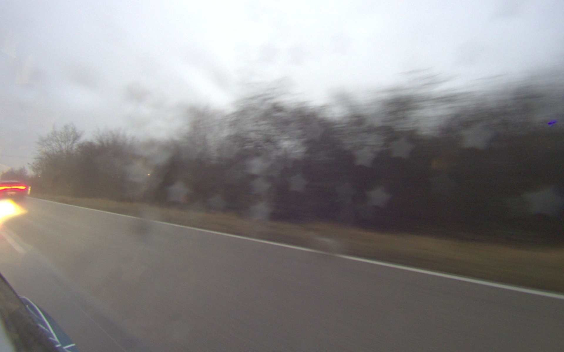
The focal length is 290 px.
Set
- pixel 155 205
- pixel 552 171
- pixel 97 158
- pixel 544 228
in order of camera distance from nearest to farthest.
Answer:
pixel 544 228
pixel 552 171
pixel 155 205
pixel 97 158

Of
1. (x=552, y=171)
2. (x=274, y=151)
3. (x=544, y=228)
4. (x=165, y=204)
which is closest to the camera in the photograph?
(x=544, y=228)

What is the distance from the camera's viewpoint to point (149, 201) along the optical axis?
2052 centimetres

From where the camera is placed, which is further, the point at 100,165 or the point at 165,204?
the point at 100,165

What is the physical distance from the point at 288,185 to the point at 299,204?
88 cm

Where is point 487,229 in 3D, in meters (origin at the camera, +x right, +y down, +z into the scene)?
(5.70, 1.45, 7.96)

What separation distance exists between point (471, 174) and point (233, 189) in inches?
395

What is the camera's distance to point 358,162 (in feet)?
33.5

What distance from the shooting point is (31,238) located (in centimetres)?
793

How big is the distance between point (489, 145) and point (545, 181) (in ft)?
4.67

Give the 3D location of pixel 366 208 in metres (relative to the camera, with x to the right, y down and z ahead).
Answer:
(2.98, 1.08, 9.80)

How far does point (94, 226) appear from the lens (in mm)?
9898

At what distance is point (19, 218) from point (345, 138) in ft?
45.5

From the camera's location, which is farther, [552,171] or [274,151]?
[274,151]

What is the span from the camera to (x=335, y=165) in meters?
11.0

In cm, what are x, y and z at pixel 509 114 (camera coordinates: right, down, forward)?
(599, -153, 758)

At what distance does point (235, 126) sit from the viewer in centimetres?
1571

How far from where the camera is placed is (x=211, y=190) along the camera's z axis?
15643mm

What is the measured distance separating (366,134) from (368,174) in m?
1.41

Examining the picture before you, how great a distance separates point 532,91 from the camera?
7593 mm

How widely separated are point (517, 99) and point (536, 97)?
0.46 meters

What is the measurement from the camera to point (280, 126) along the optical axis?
1389 centimetres
